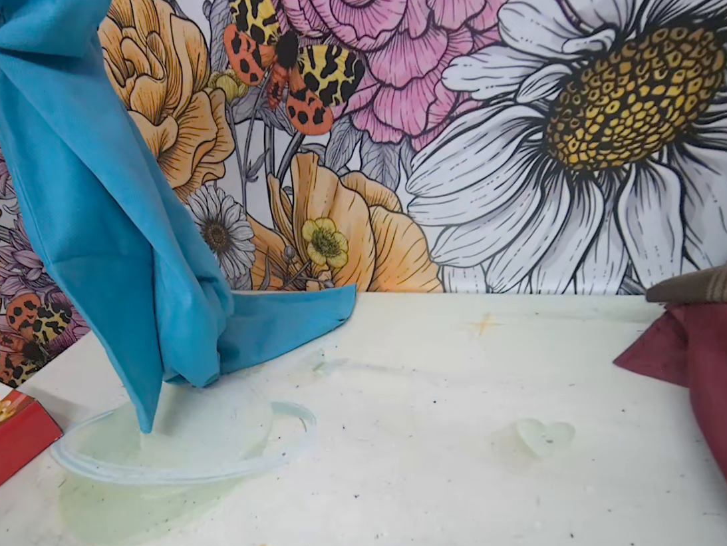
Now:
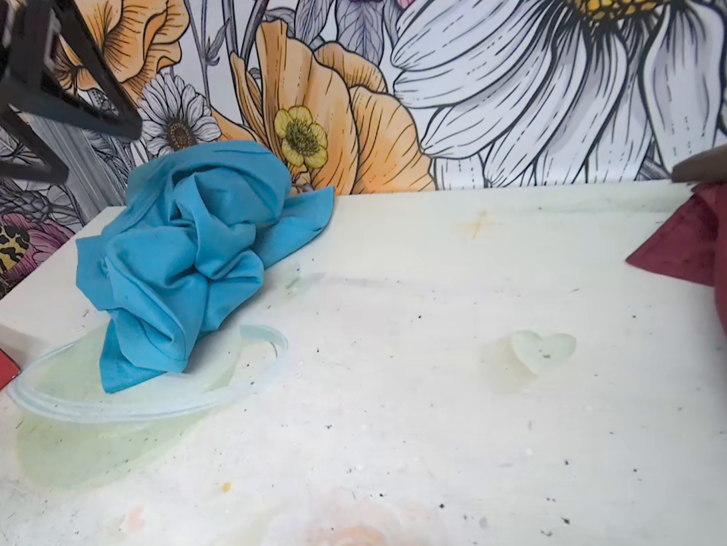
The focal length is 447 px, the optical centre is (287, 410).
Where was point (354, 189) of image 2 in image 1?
[370, 286]
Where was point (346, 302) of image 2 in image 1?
[368, 385]
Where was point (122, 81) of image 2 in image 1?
[170, 189]
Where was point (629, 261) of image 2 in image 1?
[616, 363]
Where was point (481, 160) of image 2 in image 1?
[483, 269]
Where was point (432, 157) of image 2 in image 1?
[440, 265]
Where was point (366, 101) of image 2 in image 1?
[384, 218]
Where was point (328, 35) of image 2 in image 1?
[353, 166]
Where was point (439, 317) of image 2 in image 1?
[452, 402]
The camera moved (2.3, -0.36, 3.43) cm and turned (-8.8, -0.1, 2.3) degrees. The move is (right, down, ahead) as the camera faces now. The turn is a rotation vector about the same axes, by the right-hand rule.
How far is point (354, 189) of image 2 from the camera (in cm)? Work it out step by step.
Same point in image 1: (370, 286)
Lens distortion: small, but non-square pixels can throw off triangulation
Depth ≈ 47.3 cm
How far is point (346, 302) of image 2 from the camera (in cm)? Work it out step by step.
Same point in image 1: (368, 385)
Lens distortion: small, but non-square pixels can throw off triangulation
Depth ≈ 33.6 cm
